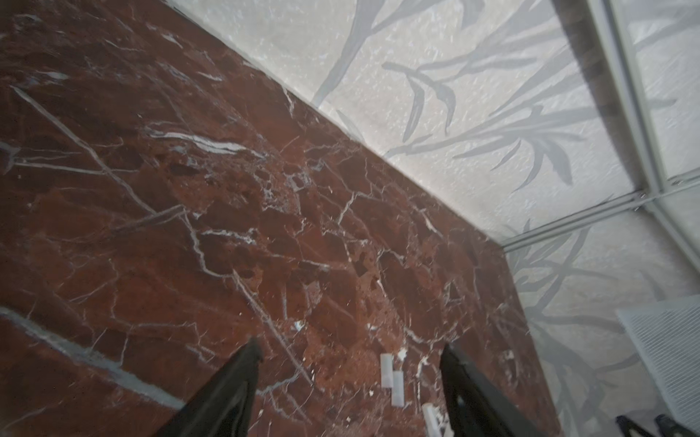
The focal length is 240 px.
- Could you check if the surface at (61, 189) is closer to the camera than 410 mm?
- Yes
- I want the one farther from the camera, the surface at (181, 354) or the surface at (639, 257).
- The surface at (639, 257)
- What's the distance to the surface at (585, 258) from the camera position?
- 720 mm
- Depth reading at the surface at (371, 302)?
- 359 mm
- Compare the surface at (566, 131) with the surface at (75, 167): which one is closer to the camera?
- The surface at (75, 167)
